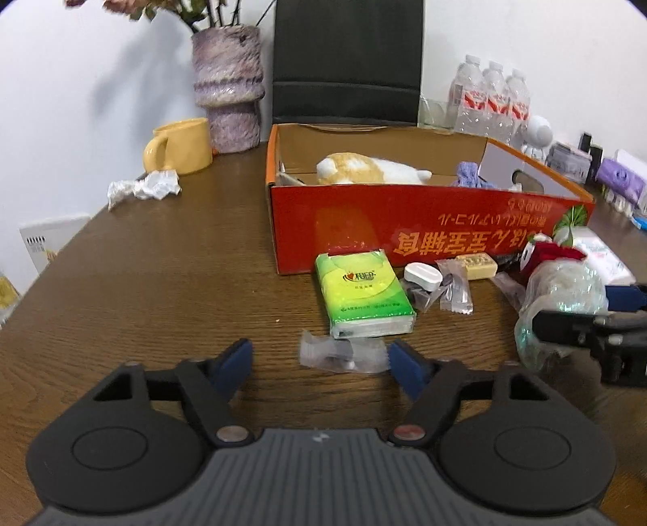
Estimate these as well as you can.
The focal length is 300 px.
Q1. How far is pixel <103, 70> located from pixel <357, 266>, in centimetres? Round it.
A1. They're about 75 cm apart.

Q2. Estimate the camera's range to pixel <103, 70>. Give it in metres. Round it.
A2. The camera is 0.44 m from pixel <103, 70>.

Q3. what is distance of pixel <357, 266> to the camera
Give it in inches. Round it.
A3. 8 in.

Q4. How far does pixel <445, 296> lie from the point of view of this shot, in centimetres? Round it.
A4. Close to 20 cm.

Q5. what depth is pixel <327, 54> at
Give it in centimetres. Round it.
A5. The camera is 40 cm from pixel <327, 54>.

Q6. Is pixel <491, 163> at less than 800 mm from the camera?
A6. yes

